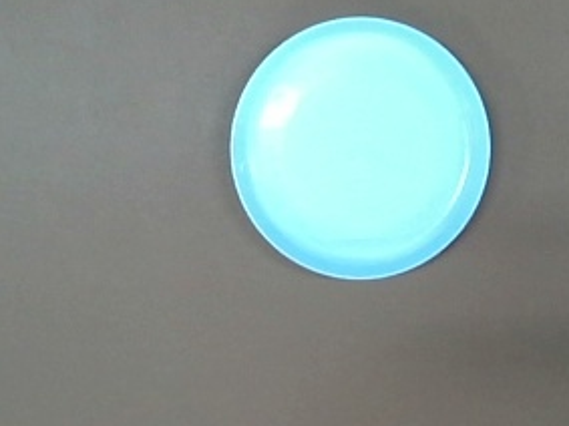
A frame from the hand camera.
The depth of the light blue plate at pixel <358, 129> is 57 cm.
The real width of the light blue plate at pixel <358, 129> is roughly 19 cm.
